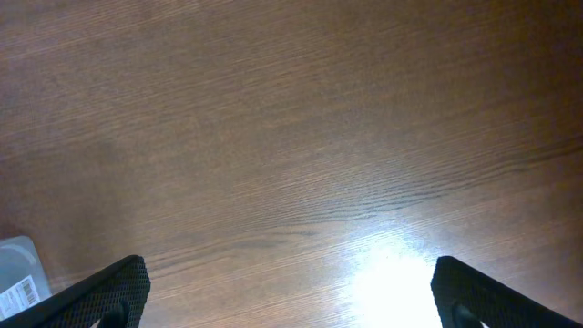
Query: In this picture, how far from the camera is point (111, 239)? Use a full sentence.
Result: Point (111, 239) is at a depth of 34.1 centimeters.
Query: In this picture, how far from the camera is point (69, 151)? Use a full sentence.
Result: Point (69, 151) is at a depth of 32.7 centimeters.
Query: In this picture, how far from the camera is point (351, 288)? Use a full sentence.
Result: Point (351, 288) is at a depth of 36.6 centimeters.
Query: In this picture, how far from the camera is point (111, 209)? Use a full sentence.
Result: Point (111, 209) is at a depth of 33.7 centimeters.
Query: In this picture, how far from the camera is point (533, 218)? Use a full sentence.
Result: Point (533, 218) is at a depth of 37.0 centimeters.
